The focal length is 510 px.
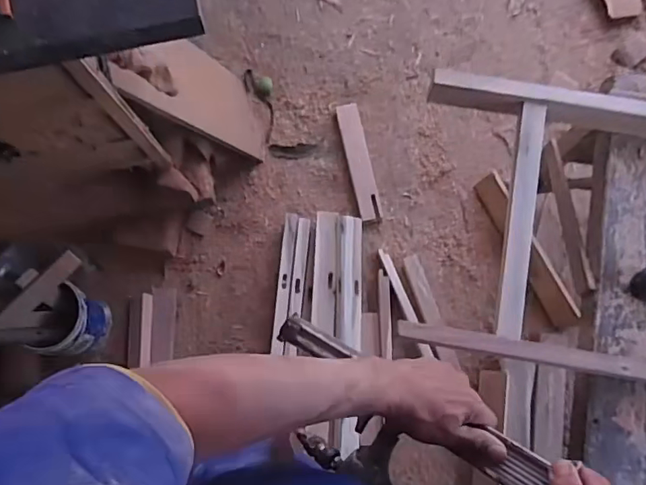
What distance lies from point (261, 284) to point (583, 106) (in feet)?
2.847

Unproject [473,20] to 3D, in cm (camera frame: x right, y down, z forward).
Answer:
(45.8, -66.2, 169.2)

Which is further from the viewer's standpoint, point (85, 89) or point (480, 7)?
point (480, 7)

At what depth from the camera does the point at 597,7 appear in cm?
172.6

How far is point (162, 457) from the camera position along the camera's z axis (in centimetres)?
28.8

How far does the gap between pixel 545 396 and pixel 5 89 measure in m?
1.412

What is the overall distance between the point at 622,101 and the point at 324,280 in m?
0.760

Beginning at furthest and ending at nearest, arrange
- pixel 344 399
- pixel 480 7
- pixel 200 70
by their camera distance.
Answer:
pixel 480 7
pixel 200 70
pixel 344 399

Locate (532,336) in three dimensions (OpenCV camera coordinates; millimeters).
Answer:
(575, 265, 1388)

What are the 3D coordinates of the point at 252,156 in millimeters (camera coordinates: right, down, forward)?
(-210, -241, 1543)

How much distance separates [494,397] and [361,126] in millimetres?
859

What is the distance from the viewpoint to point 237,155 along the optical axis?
60.17 inches

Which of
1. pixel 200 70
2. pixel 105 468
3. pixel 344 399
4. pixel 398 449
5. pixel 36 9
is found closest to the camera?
pixel 105 468

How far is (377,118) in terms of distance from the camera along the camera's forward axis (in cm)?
162.4

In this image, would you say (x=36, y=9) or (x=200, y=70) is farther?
(x=200, y=70)

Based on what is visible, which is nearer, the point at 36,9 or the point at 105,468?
the point at 105,468

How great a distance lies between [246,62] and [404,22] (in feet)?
1.644

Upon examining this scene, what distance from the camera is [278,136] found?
1.579m

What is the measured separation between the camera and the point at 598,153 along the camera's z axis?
42.01 inches

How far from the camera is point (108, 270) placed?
55.32 inches

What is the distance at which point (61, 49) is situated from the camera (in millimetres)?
645

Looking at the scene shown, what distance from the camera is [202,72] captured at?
1443mm

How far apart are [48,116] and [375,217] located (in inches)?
33.26
